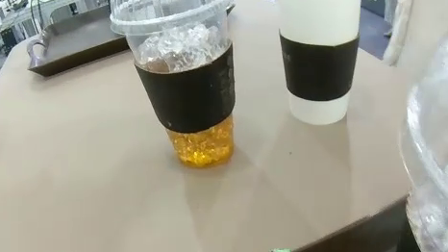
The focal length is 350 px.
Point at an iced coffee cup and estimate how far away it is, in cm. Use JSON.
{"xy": [169, 4], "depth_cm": 21.1}
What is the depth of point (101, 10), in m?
0.748
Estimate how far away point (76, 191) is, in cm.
31.9
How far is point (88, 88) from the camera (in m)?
0.488
